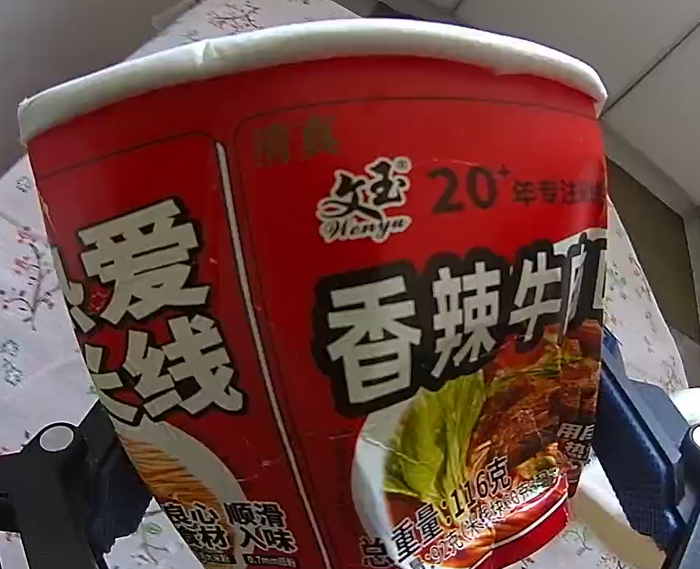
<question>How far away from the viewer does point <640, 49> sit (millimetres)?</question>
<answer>794mm</answer>
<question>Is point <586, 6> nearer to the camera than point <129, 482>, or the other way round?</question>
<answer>point <129, 482></answer>
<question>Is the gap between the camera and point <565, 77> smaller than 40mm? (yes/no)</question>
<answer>no</answer>
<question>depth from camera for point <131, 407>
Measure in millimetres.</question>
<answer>67mm</answer>
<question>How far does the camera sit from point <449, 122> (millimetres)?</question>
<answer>57mm</answer>
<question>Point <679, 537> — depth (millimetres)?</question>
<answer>57mm</answer>
